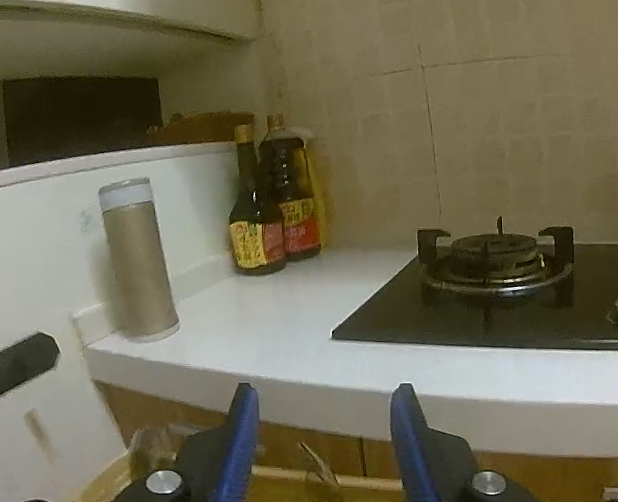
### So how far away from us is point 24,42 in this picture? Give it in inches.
23in

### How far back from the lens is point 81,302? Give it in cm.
56cm

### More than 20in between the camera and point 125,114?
yes

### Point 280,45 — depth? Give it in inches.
37in

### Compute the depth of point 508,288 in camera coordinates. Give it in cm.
49cm

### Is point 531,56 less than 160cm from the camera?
yes

